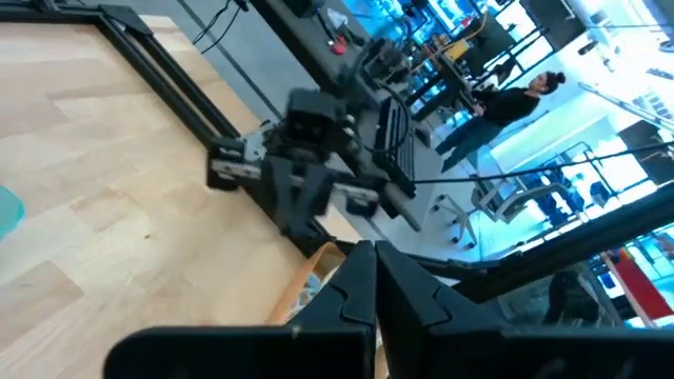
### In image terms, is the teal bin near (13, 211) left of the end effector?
yes

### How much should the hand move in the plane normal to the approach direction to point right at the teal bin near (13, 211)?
left: 29.2 cm; down: 5.8 cm

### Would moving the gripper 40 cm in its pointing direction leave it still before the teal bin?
no

